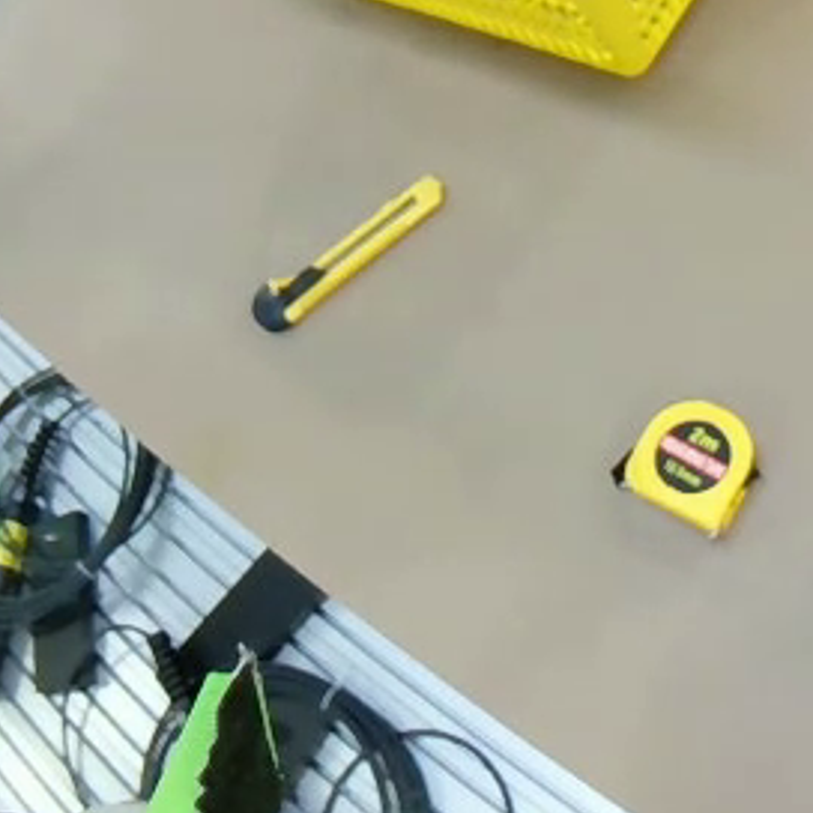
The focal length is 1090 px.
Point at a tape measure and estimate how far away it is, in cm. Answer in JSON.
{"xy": [694, 461], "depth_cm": 53.4}
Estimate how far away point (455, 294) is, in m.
0.64
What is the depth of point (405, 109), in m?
0.71
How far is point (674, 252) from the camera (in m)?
0.61
